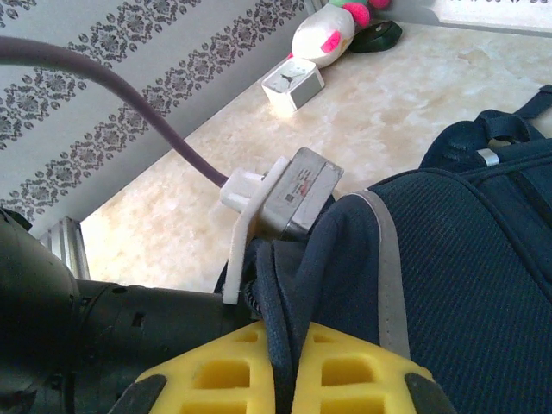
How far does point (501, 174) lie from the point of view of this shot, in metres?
~0.274 metres.

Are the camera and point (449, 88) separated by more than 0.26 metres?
Yes.

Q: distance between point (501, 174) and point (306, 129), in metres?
~0.314 metres.

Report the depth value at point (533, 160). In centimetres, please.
~27.1 centimetres.

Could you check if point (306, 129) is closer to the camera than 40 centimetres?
No.

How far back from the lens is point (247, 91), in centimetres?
~70.6 centimetres.

